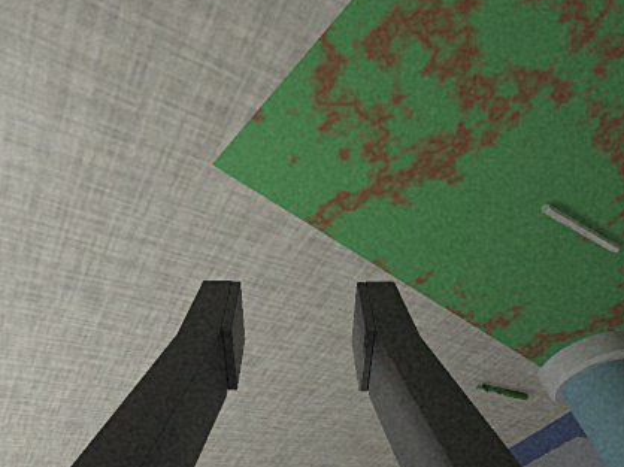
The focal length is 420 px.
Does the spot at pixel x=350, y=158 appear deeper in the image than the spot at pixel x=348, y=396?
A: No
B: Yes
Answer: A
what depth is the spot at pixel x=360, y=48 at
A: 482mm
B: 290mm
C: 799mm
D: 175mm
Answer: D
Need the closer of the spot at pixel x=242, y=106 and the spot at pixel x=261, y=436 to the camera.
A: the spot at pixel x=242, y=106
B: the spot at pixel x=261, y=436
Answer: A
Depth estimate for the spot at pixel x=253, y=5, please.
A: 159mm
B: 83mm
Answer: A
